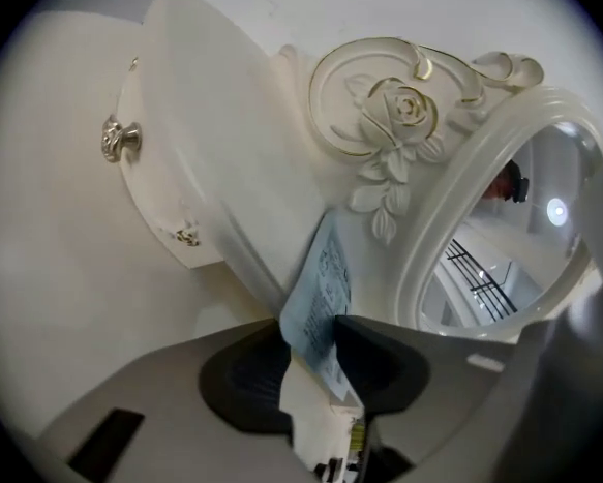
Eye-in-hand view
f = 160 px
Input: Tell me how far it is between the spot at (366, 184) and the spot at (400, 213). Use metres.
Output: Roughly 0.049 metres in a straight line.
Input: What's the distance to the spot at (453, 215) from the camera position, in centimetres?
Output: It's about 11.8 centimetres away.
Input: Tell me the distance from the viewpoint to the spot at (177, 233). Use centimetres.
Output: That's 7.8 centimetres.
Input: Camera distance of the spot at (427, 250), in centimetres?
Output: It's roughly 14.3 centimetres from the lens.
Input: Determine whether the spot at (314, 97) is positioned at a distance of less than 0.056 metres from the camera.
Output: no
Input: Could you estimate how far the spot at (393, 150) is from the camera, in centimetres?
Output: Roughly 11.8 centimetres from the viewpoint.
